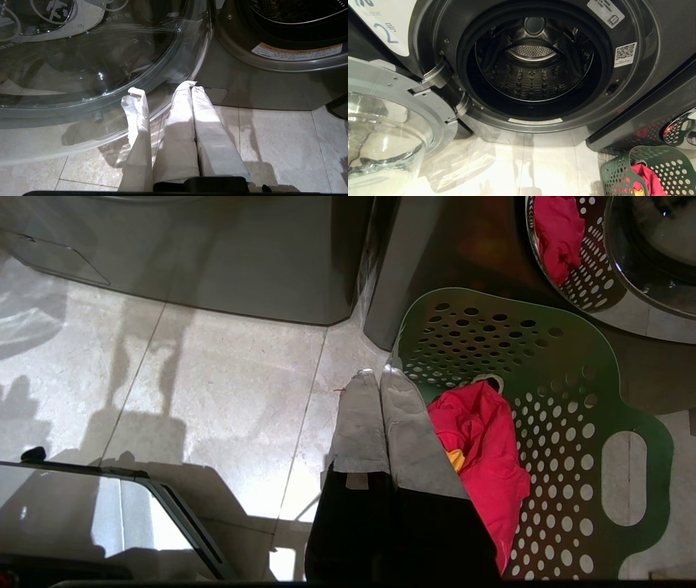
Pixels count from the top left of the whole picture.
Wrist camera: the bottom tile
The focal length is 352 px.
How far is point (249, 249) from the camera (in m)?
0.506
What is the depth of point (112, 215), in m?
0.473
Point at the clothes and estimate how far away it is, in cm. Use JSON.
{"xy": [483, 452], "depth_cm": 49.2}
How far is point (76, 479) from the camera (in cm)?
39.6
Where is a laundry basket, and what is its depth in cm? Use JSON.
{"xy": [544, 358], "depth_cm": 50.9}
